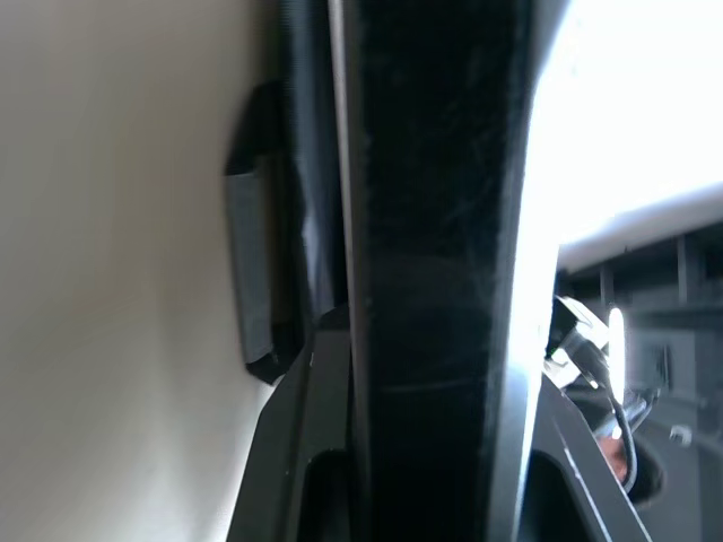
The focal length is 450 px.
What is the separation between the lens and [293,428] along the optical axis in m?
0.061

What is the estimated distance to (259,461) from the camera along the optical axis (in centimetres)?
5.8

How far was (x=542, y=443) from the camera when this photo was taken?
6.0cm

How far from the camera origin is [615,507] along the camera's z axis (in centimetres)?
5.5

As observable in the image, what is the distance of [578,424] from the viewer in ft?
0.212

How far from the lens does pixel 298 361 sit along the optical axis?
68 millimetres
